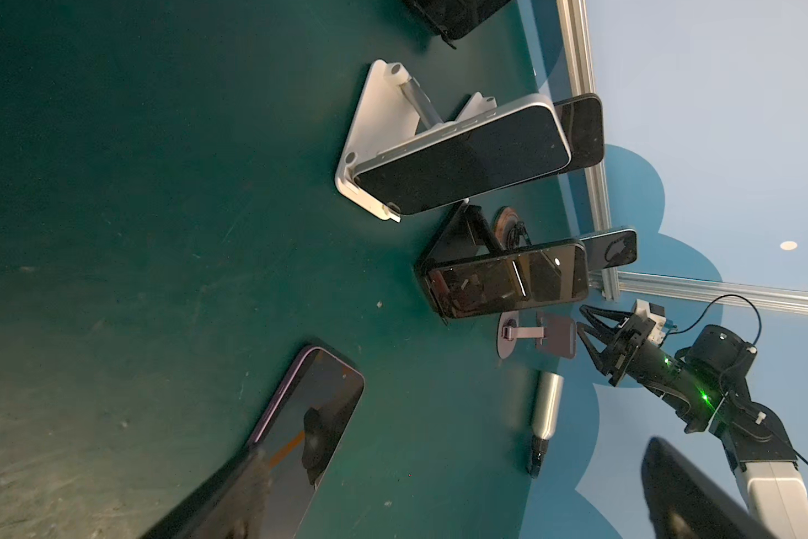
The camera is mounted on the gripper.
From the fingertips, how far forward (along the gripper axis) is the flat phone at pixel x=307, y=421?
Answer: 12.2 centimetres
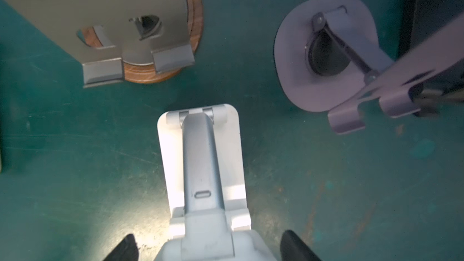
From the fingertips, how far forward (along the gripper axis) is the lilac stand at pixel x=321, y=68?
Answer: 9.3 centimetres
